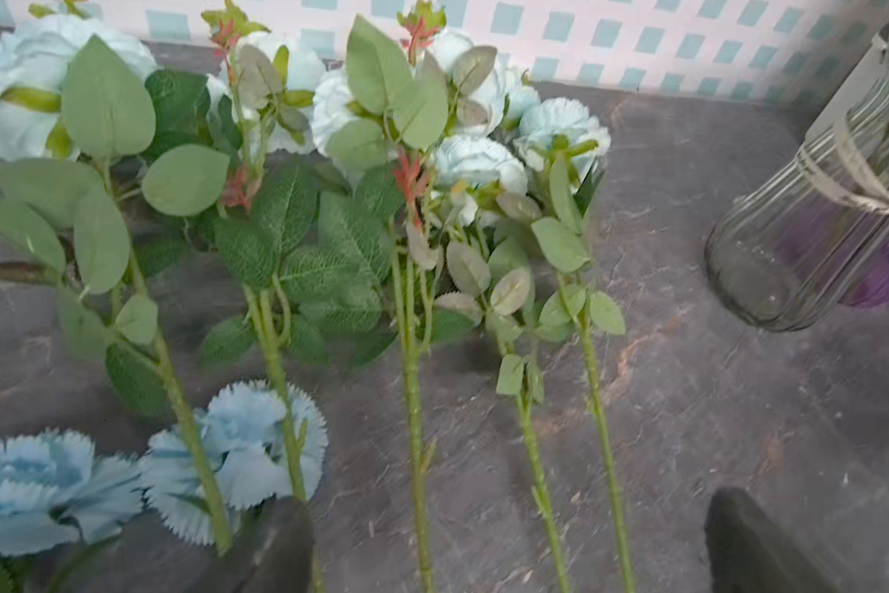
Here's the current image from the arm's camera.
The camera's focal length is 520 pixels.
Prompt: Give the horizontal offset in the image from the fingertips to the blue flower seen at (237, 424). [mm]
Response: Left: 112 mm

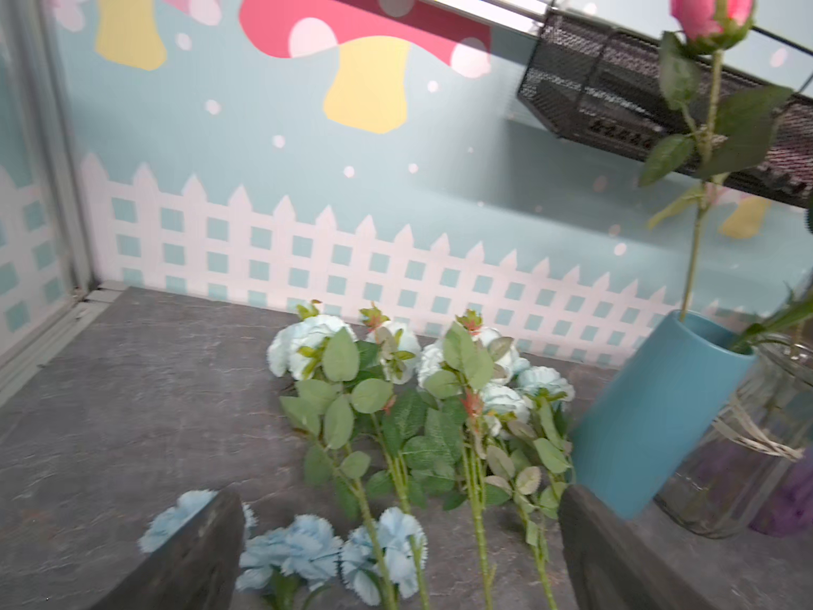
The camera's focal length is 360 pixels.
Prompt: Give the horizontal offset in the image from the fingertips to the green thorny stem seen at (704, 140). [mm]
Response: Right: 256 mm

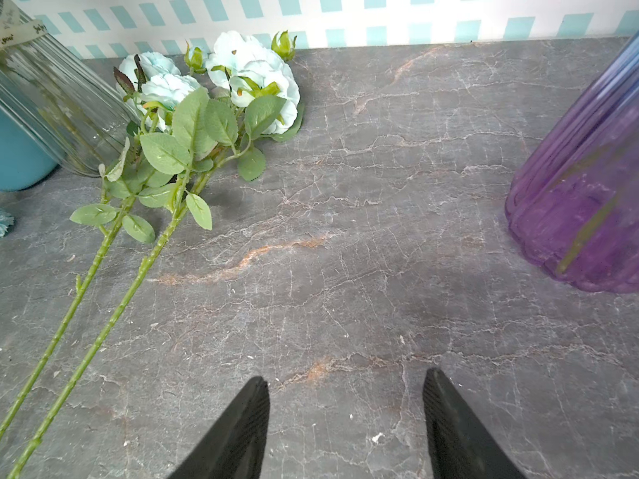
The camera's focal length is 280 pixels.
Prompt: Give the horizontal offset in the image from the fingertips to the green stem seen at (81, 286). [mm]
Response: Left: 252 mm

